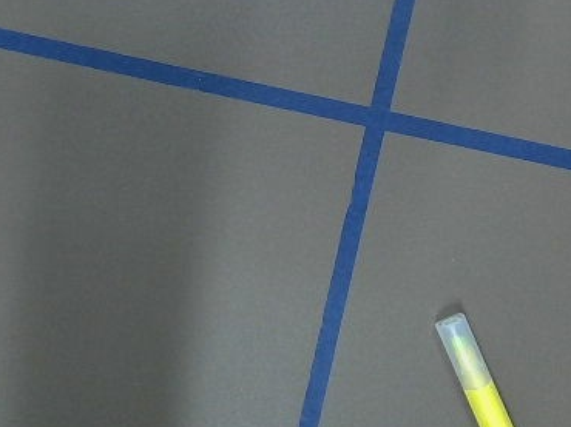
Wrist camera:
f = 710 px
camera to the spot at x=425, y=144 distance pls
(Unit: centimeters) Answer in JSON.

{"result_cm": 36.4}

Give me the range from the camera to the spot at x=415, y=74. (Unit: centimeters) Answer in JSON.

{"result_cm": 36.1}

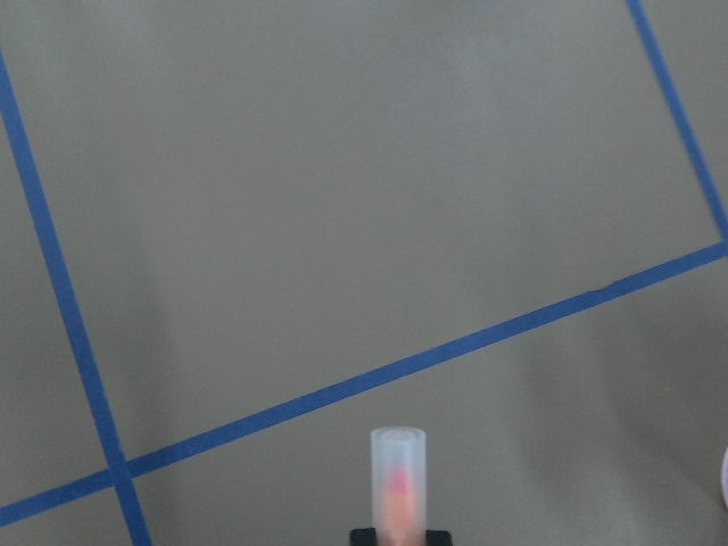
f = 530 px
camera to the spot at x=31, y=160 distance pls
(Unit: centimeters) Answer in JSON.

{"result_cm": 30.9}

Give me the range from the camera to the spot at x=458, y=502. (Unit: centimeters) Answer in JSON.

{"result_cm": 31.4}

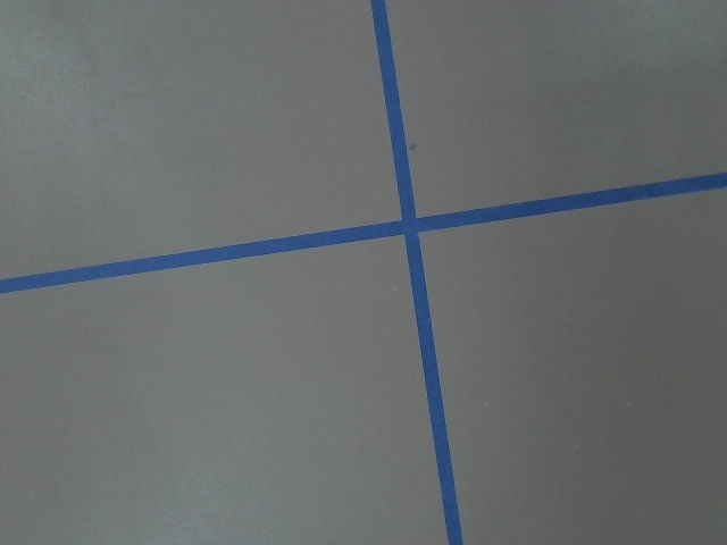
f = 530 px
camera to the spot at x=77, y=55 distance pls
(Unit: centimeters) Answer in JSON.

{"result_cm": 39.2}

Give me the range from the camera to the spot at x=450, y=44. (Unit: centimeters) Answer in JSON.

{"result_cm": 37.3}

